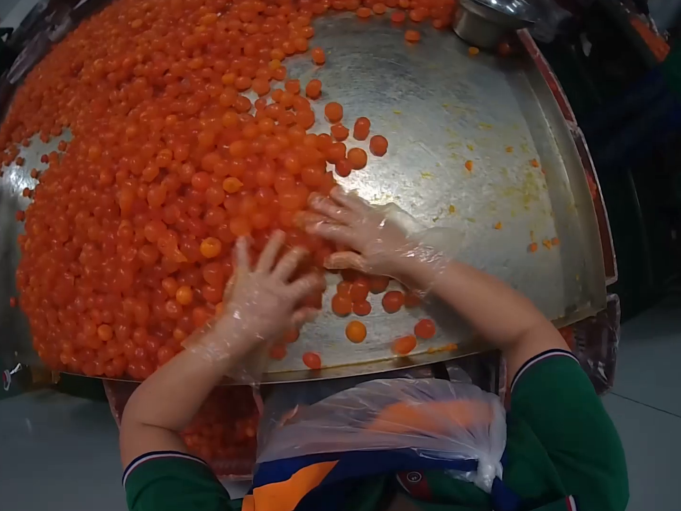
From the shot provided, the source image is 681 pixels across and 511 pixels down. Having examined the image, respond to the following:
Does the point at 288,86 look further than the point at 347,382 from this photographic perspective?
Yes

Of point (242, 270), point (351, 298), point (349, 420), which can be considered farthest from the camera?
point (351, 298)

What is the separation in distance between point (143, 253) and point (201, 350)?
199 millimetres

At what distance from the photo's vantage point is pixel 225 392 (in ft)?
1.92

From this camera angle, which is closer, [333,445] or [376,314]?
[333,445]

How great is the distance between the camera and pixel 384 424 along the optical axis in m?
0.20

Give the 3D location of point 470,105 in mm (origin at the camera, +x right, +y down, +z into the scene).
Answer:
(247, -285, 461)

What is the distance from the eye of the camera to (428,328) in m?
0.40

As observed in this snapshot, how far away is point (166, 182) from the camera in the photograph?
15.00 inches

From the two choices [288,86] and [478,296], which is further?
[288,86]

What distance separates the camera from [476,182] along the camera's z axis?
1.452 ft

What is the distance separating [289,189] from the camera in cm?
38.6

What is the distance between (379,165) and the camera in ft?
1.49

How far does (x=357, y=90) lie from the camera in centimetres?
47.0

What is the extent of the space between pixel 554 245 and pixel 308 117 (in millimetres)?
492

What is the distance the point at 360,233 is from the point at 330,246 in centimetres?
4.7

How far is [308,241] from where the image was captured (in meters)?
0.39

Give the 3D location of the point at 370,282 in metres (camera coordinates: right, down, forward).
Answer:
(0.043, 0.038, 0.409)

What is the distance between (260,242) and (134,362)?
0.31 metres

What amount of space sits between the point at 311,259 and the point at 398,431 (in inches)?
10.18

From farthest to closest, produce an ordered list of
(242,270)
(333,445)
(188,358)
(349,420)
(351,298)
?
(351,298), (242,270), (188,358), (349,420), (333,445)

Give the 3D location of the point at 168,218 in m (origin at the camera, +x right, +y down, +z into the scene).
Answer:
(-0.258, -0.057, 0.381)

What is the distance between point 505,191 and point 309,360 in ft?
1.40
